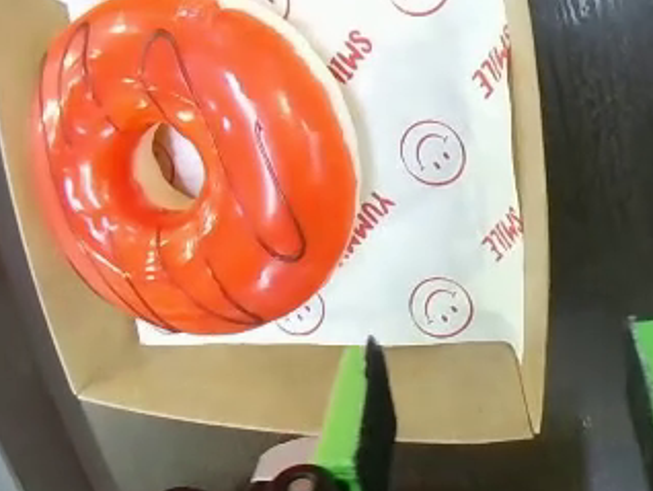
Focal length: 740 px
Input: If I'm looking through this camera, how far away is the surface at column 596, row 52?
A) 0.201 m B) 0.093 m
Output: A) 0.201 m
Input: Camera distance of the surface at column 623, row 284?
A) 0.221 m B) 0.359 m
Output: A) 0.221 m
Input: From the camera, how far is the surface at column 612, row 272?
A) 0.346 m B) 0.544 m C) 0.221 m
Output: C) 0.221 m
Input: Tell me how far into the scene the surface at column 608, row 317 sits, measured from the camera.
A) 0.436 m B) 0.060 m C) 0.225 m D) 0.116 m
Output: C) 0.225 m
